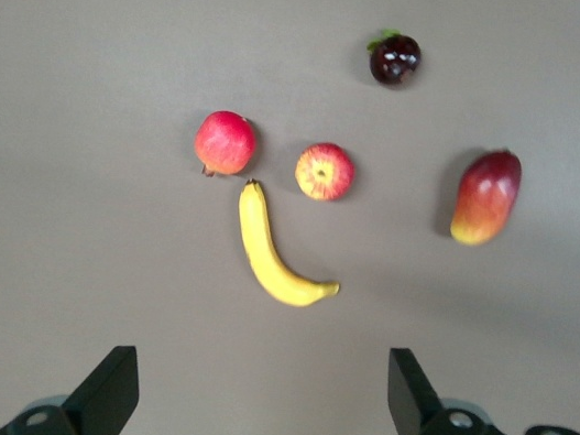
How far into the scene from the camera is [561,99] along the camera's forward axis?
52.6 centimetres

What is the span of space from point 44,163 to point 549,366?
2.527 ft

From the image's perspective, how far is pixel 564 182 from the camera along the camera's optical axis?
0.541 metres

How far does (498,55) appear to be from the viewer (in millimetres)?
527

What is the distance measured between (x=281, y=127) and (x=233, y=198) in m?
0.119

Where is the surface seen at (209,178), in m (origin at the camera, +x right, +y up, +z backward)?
(-0.113, 0.054, -0.599)

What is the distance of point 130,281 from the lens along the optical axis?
0.637m

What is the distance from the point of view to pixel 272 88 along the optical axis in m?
0.568

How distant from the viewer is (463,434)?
0.100 m

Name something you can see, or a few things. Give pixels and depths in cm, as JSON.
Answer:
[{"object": "yellow banana", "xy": [270, 254], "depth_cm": 57.3}, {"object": "small dark fruit", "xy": [394, 58], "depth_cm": 49.7}, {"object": "oblong red-and-yellow fruit", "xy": [487, 197], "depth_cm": 50.3}, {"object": "streaked red apple", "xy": [325, 172], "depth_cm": 51.4}, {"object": "plain red round fruit", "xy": [225, 144], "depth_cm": 52.0}]

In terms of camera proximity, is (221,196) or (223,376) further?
(223,376)

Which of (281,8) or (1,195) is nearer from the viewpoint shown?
(281,8)

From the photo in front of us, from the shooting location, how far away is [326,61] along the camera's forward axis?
554mm

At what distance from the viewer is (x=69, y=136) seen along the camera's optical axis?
0.613 metres

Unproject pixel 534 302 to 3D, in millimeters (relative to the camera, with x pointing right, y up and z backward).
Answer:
(326, -113, -568)

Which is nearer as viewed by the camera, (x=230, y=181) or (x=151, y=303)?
(x=230, y=181)

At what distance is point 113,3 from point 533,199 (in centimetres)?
62.0

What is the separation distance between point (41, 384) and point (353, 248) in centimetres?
54.5
